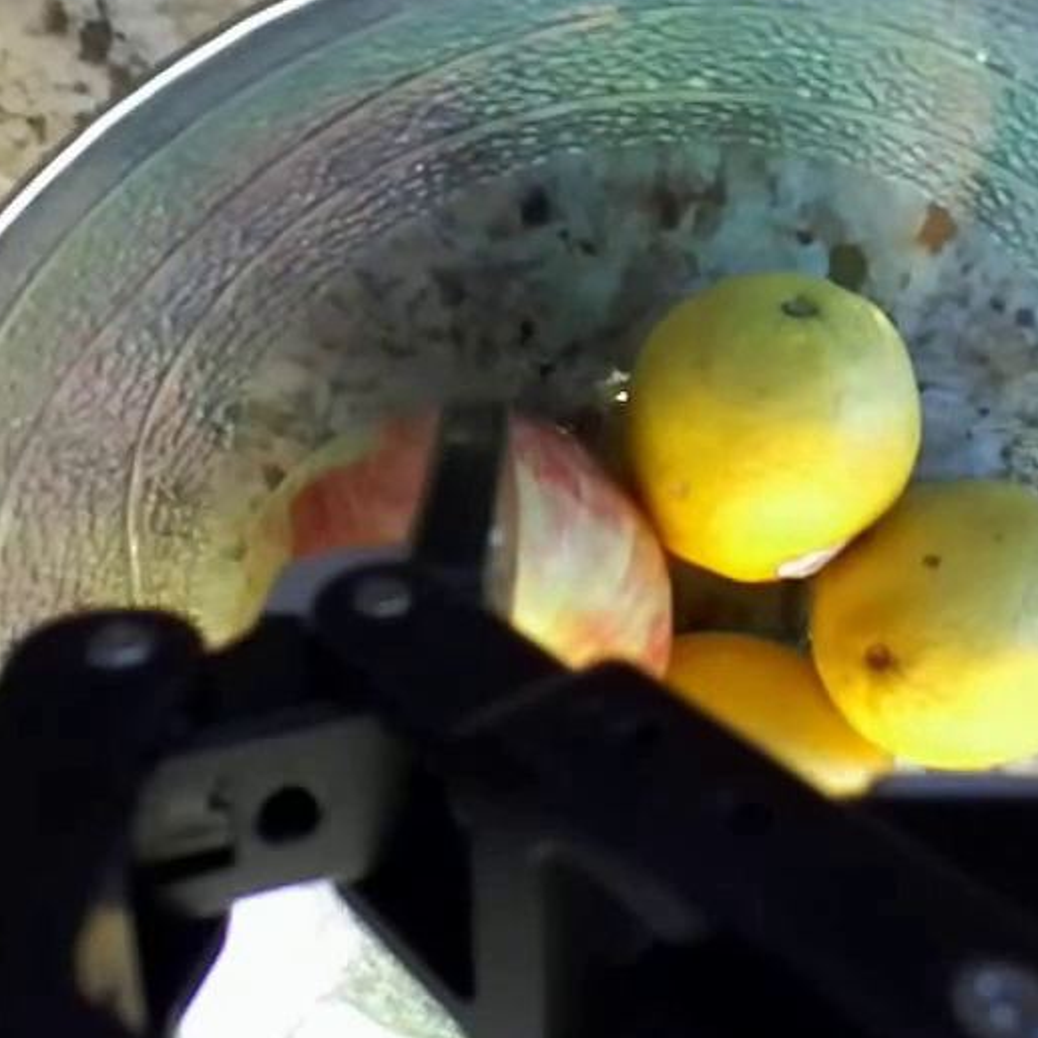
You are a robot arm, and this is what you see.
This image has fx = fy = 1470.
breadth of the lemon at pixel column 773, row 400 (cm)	5.6
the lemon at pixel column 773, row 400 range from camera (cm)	27.1
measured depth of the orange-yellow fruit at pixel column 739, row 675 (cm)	31.1
